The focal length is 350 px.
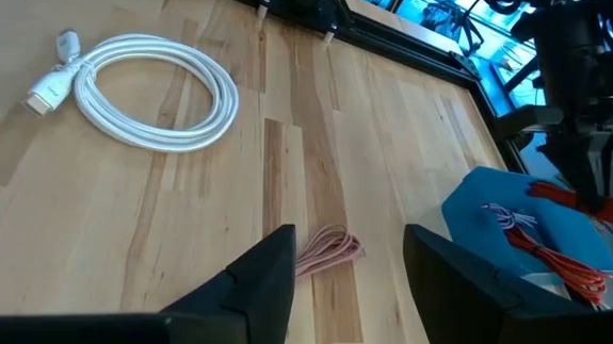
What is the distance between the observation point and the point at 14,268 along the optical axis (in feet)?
0.712

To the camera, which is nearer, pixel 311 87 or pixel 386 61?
pixel 311 87

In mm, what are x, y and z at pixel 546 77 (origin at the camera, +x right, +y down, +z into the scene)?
(239, -94, 331)

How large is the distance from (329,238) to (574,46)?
0.293m

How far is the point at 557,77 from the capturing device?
1.050 ft

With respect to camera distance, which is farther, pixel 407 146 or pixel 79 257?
pixel 407 146

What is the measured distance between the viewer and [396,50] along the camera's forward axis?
0.584 m

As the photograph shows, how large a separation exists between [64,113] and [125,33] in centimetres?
12.8

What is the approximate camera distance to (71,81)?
0.290 m

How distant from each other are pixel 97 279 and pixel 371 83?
426 mm

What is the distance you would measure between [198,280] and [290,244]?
0.624 ft

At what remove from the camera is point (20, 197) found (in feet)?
0.793

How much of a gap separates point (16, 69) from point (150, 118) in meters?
0.108

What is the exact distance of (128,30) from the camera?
37.8 cm

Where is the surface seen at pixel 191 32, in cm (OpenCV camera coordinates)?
(-13.7, -16.6, 41.9)

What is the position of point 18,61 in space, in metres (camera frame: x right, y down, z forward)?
(-0.244, -0.094, 0.303)

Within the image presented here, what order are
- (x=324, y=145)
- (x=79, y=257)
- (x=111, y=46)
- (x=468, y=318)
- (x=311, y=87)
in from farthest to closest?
(x=311, y=87)
(x=324, y=145)
(x=111, y=46)
(x=79, y=257)
(x=468, y=318)

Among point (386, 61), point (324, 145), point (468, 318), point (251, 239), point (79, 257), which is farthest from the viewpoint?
point (386, 61)

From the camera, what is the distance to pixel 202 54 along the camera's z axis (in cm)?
37.1

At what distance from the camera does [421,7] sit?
307.3 centimetres

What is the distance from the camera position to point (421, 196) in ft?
1.362

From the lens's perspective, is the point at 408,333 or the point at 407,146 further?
the point at 407,146

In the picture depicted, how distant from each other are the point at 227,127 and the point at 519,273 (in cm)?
31.1
